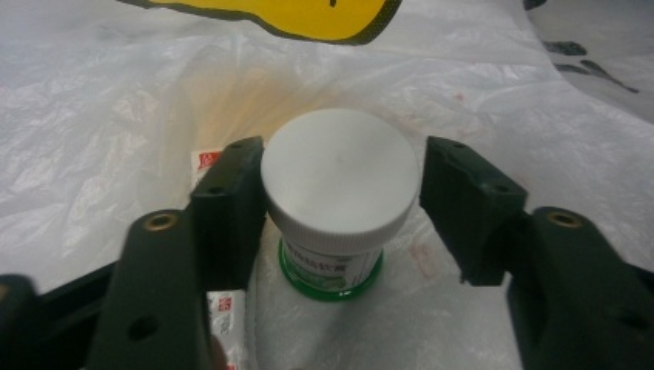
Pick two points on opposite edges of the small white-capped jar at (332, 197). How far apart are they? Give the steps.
Actual size ≈ 3.3 cm
Edges: (263, 163), (398, 230)
Size in pixels = √((398 − 263)² + (230 − 163)²) = 151 px
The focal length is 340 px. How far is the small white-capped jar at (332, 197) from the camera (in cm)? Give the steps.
Distance from the camera = focal length × actual size ÷ size in pixels = 340 × 3.3 ÷ 151 = 7.4 cm
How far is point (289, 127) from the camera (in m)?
0.082
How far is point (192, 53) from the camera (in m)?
0.193
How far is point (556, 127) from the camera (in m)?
0.175
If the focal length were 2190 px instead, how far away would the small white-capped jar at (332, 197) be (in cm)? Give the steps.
Distance from the camera = focal length × actual size ÷ size in pixels = 2190 × 3.3 ÷ 151 = 47.9 cm
